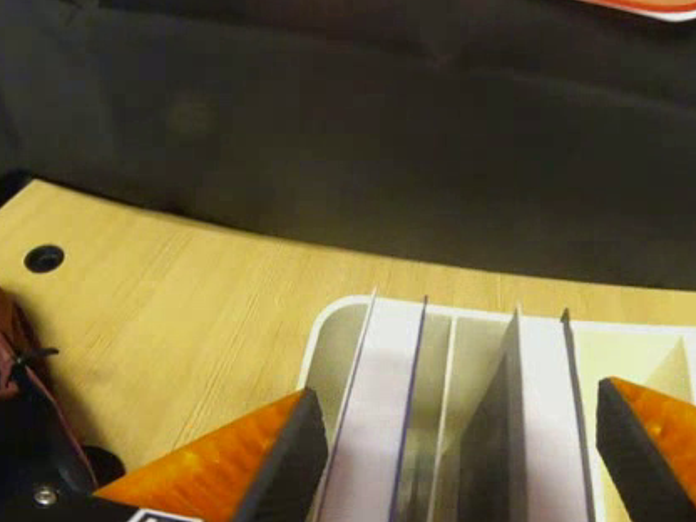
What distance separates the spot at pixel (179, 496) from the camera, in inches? 4.0 in
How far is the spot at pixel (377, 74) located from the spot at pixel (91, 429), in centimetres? 43.7 cm
